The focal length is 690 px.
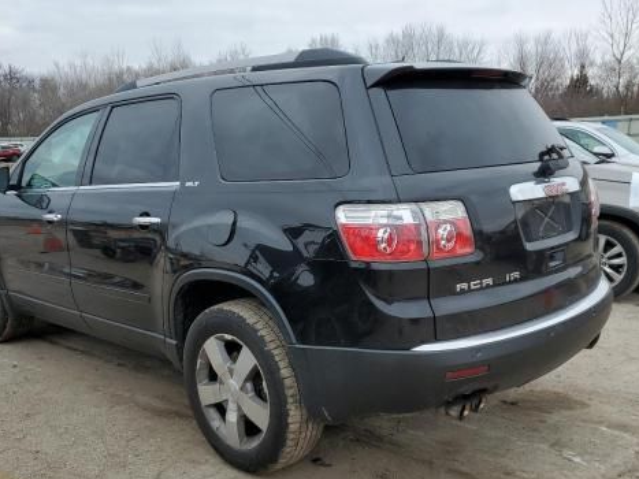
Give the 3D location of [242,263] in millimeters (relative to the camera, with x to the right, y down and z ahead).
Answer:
(-343, 107, 3085)

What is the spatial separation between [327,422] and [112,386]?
2044 mm

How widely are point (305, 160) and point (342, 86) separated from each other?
0.35 meters

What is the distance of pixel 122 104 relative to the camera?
4.10m

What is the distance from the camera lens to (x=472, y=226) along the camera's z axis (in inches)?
111

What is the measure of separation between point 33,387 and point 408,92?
3110 millimetres

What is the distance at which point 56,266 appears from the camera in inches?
172

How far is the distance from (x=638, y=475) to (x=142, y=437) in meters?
2.50

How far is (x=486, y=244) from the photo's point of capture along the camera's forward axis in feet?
9.36

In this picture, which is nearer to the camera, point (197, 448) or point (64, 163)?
point (197, 448)

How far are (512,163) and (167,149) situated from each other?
176 centimetres

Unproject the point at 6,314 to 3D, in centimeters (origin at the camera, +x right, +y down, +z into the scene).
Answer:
(-236, 56, 516)

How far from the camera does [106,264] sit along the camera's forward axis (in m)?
3.93

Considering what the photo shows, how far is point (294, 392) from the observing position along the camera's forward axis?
299 cm

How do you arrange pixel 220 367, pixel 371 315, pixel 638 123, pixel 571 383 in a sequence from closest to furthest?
pixel 371 315 → pixel 220 367 → pixel 571 383 → pixel 638 123

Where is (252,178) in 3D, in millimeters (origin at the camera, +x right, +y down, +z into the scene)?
(-310, -280, 3193)

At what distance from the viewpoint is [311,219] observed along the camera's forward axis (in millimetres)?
2865

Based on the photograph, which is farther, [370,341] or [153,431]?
[153,431]

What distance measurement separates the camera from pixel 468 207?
2834 mm

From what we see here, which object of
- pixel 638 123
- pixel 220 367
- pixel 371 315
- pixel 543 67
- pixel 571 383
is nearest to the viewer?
pixel 371 315

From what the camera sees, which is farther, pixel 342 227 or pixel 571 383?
pixel 571 383

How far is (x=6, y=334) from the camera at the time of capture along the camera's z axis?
5270 mm

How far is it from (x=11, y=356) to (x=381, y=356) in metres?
3.48
